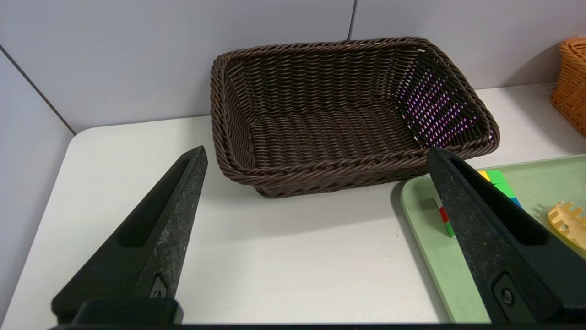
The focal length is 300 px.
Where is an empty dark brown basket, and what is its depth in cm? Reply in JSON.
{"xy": [339, 115], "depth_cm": 44.3}
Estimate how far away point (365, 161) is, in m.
0.283
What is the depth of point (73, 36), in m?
0.332
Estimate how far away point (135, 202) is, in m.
0.366
